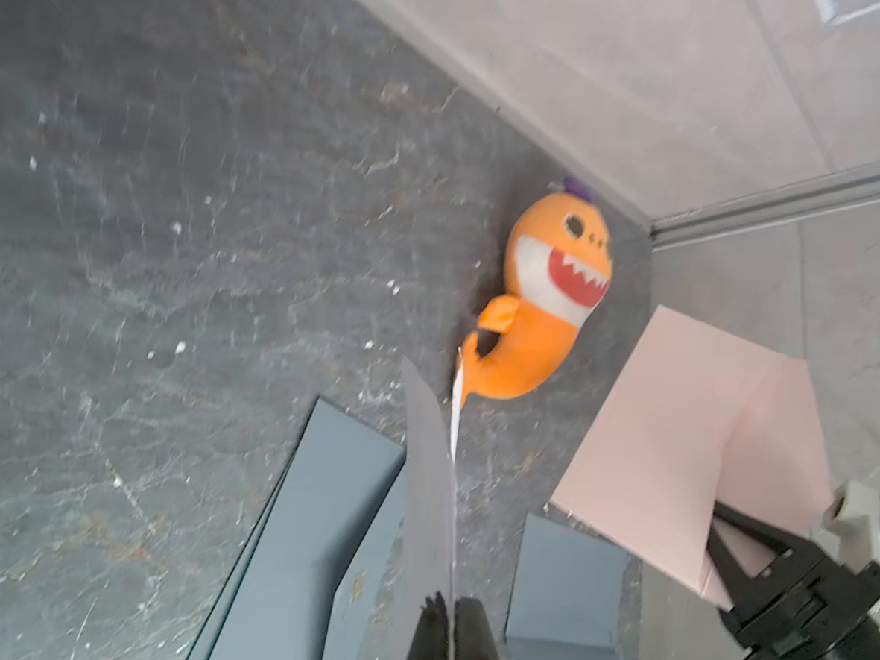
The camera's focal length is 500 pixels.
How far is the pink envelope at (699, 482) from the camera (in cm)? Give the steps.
Actual size: about 17.6 cm
Edge pixels: (653, 566), (774, 351)
Apparent size = sqrt((774 - 653)^2 + (566 - 351)^2) = 247 px
Depth = focal length * actual size / apparent size = 500 * 17.6 / 247 = 35.6 cm
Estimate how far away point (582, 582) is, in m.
0.587
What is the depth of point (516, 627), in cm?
50.2
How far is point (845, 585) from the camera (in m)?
0.286
